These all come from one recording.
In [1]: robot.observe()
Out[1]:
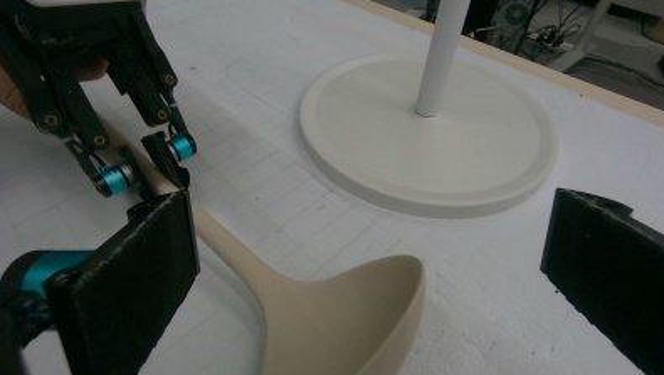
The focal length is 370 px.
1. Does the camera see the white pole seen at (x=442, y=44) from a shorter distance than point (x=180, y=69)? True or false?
true
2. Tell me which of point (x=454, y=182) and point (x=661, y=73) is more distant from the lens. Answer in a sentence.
Point (x=661, y=73) sits farther back.
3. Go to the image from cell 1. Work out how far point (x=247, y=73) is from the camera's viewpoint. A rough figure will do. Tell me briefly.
Somewhere near 36 cm.
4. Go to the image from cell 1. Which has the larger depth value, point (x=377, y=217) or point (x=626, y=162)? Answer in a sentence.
Point (x=626, y=162) is the farther one.
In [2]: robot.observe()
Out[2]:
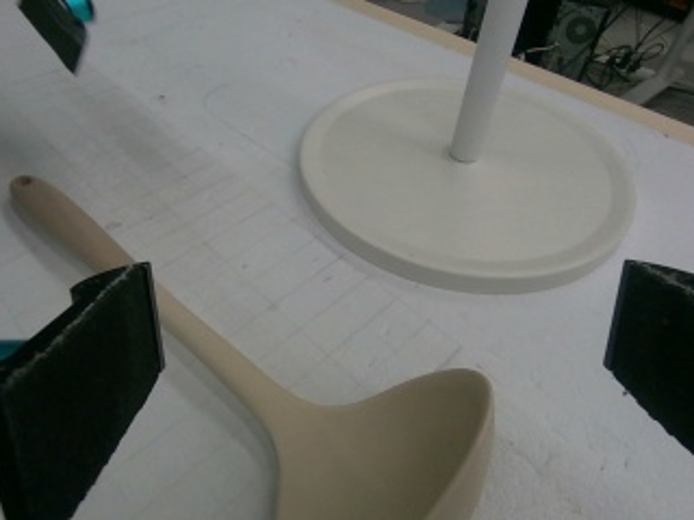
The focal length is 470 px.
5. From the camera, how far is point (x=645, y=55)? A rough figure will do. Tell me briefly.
About 184 cm from the camera.
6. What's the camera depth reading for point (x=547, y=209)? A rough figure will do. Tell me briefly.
About 27 cm.
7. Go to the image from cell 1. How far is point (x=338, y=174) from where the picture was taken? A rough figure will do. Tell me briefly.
Roughly 26 cm.
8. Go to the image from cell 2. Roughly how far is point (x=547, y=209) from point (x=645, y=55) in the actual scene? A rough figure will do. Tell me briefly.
About 202 cm.
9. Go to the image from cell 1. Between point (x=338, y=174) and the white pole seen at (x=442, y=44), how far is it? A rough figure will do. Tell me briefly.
Estimated: 12 cm.
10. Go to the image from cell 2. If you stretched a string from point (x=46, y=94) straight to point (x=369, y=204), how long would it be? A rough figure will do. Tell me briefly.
Just about 28 cm.
